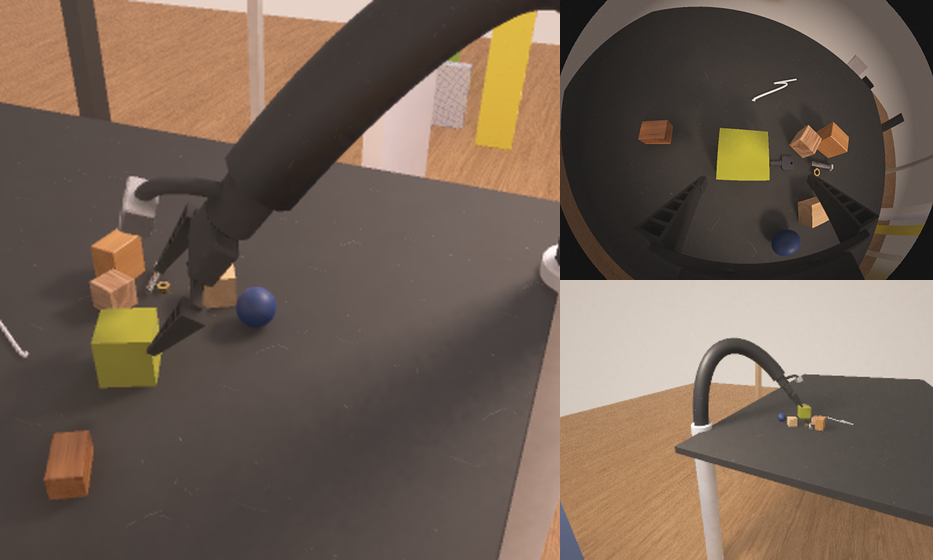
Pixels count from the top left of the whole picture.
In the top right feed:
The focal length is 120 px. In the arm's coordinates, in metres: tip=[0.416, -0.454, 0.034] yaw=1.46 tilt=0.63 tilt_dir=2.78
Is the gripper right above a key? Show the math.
Key: at (784, 163)
Where the gripper would land if it went straight down: (747, 181)
Offset right in the image ~ 0.056 m
Offset up in the image ~ 0.024 m
Image right, in the arm's axes = (cos(yaw), sin(yaw)) = (cos(1.46), sin(1.46)) = (0.111, 0.994)
Image up, in the arm's axes = (-sin(yaw), cos(yaw)) = (-0.994, 0.111)
Move = offset right * image right + offset up * image up = 0.056 * (0.111, 0.994) + 0.024 * (-0.994, 0.111) = (-0.018, 0.058) m
New position = tip + move = (0.416, -0.454) + (-0.018, 0.058) = (0.398, -0.396) m
Distance to move = sqrt((-0.018)**2 + 0.058**2) = 0.061 m
Lined up (within 0.02 m)? 0.061 >= 0.02, so no
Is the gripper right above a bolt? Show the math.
Bolt: at (828, 166)
Where the gripper would land if it went straight down: (747, 181)
Offset right in the image ~ 0.142 m
Offset up in the image ~ 0.015 m
Image right, in the arm's axes = (cos(yaw), sin(yaw)) = (cos(1.46), sin(1.46)) = (0.111, 0.994)
Image up, in the arm's axes = (-sin(yaw), cos(yaw)) = (-0.994, 0.111)
Move = offset right * image right + offset up * image up = 0.142 * (0.111, 0.994) + 0.015 * (-0.994, 0.111) = (0.001, 0.143) m
New position = tip + move = (0.416, -0.454) + (0.001, 0.143) = (0.417, -0.311) m
Distance to move = sqrt(0.001**2 + 0.143**2) = 0.143 m
Lined up (within 0.02 m)? 0.143 >= 0.02, so no
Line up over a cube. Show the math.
Cube: at (806, 141)
Where the gripper would land if it went straight down: (747, 181)
Offset right in the image ~ 0.077 m
Offset up in the image ~ 0.049 m
Image right, in the arm's axes = (cos(yaw), sin(yaw)) = (cos(1.46), sin(1.46)) = (0.111, 0.994)
Image up, in the arm's axes = (-sin(yaw), cos(yaw)) = (-0.994, 0.111)
Move = offset right * image right + offset up * image up = 0.077 * (0.111, 0.994) + 0.049 * (-0.994, 0.111) = (-0.040, 0.082) m
New position = tip + move = (0.416, -0.454) + (-0.040, 0.082) = (0.376, -0.372) m
Distance to move = sqrt((-0.040)**2 + 0.082**2) = 0.091 m
Lined up before moving (within 0.02 m)? 0.091 >= 0.02, so no
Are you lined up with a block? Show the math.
Block: at (743, 155)
Where the gripper would land if it went straight down: (747, 181)
Offset right in the image ~ -0.013 m
Offset up in the image ~ 0.025 m
Image right, in the arm's axes = (cos(yaw), sin(yaw)) = (cos(1.46), sin(1.46)) = (0.111, 0.994)
Image up, in the arm's axes = (-sin(yaw), cos(yaw)) = (-0.994, 0.111)
Move = offset right * image right + offset up * image up = -0.013 * (0.111, 0.994) + 0.025 * (-0.994, 0.111) = (-0.026, -0.010) m
New position = tip + move = (0.416, -0.454) + (-0.026, -0.010) = (0.390, -0.464) m
Distance to move = sqrt((-0.026)**2 + (-0.010)**2) = 0.028 m
Lined up (within 0.02 m)? 0.028 >= 0.02, so no
